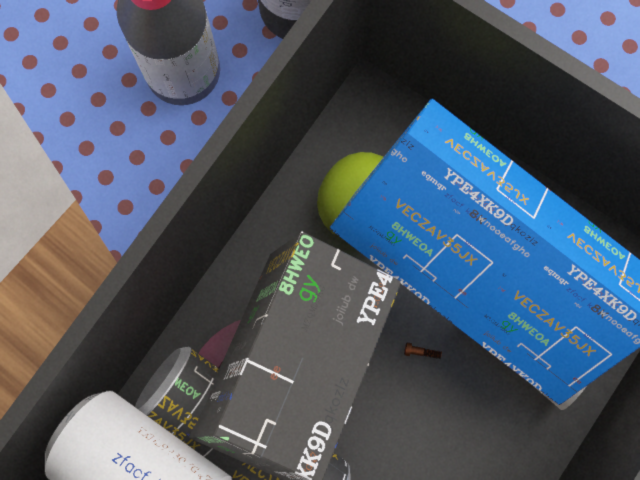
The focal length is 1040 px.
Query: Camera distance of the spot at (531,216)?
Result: 56.6 centimeters
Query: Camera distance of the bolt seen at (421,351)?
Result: 71.2 centimeters
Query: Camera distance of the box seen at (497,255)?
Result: 57.9 centimeters
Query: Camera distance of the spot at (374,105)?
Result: 75.6 centimeters
